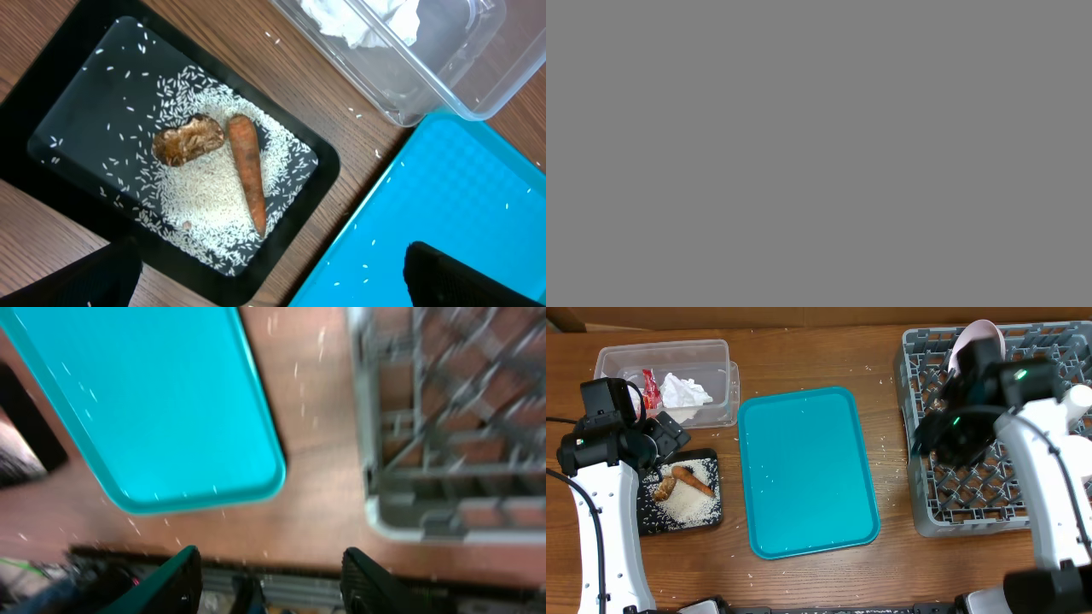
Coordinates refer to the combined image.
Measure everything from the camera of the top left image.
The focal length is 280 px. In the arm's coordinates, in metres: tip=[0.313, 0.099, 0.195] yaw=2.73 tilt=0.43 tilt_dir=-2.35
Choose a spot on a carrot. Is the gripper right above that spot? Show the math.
Carrot: pixel (247, 184)
Where the gripper would land: (243, 178)
Error right in the image ~ 0.005 m
Error up in the image ~ -0.007 m
Image right, in the arm's axes = (cos(yaw), sin(yaw)) = (cos(2.73), sin(2.73)) = (-0.916, 0.400)
Image up, in the arm's axes = (-sin(yaw), cos(yaw)) = (-0.400, -0.916)
Move = error right * image right + error up * image up = 0.005 * (-0.916, 0.400) + (-0.007) * (-0.400, -0.916) = (-0.002, 0.008) m
Goal = tip + move = (0.313, 0.099) + (-0.002, 0.008) = (0.311, 0.107) m
Length of the move = sqrt((-0.002)**2 + 0.008**2) = 0.008 m
Lined up (within 0.02 m)? 0.008 < 0.02, so yes
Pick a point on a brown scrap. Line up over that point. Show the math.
Brown scrap: pixel (189, 140)
Where the gripper would land: (243, 178)
Error right in the image ~ -0.051 m
Error up in the image ~ 0.036 m
Image right, in the arm's axes = (cos(yaw), sin(yaw)) = (cos(2.73), sin(2.73)) = (-0.916, 0.400)
Image up, in the arm's axes = (-sin(yaw), cos(yaw)) = (-0.400, -0.916)
Move = error right * image right + error up * image up = -0.051 * (-0.916, 0.400) + 0.036 * (-0.400, -0.916) = (0.032, -0.053) m
Goal = tip + move = (0.313, 0.099) + (0.032, -0.053) = (0.345, 0.046) m
Length of the move = sqrt(0.032**2 + (-0.053)**2) = 0.062 m
Lined up before the move (within 0.02 m)? 0.062 >= 0.02, so no
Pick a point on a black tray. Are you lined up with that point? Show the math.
Black tray: pixel (77, 111)
Where the gripper would land: (243, 178)
Error right in the image ~ -0.157 m
Error up in the image ~ 0.062 m
Image right, in the arm's axes = (cos(yaw), sin(yaw)) = (cos(2.73), sin(2.73)) = (-0.916, 0.400)
Image up, in the arm's axes = (-sin(yaw), cos(yaw)) = (-0.400, -0.916)
Move = error right * image right + error up * image up = -0.157 * (-0.916, 0.400) + 0.062 * (-0.400, -0.916) = (0.119, -0.120) m
Goal = tip + move = (0.313, 0.099) + (0.119, -0.120) = (0.432, -0.021) m
Length of the move = sqrt(0.119**2 + (-0.120)**2) = 0.169 m
Lined up (within 0.02 m)? 0.169 >= 0.02, so no
